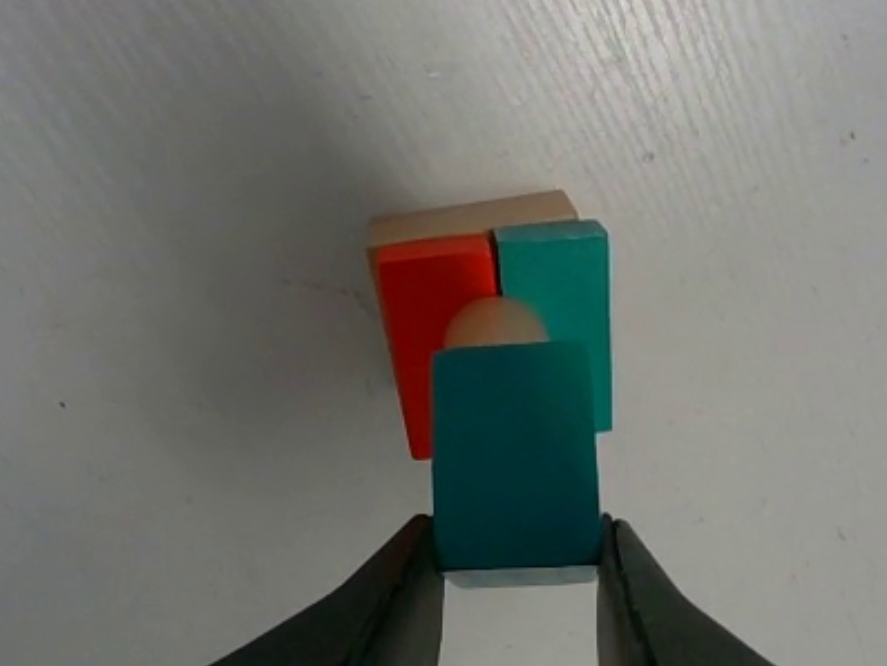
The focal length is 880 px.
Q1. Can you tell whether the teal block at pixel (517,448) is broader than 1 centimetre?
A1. yes

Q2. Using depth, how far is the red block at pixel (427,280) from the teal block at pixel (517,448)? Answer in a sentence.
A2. The segment joining the red block at pixel (427,280) and the teal block at pixel (517,448) has a length of 0.07 metres.

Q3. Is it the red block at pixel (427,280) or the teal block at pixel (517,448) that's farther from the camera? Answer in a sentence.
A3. Depth comparison of the red block at pixel (427,280) and the teal block at pixel (517,448): the farther is the red block.

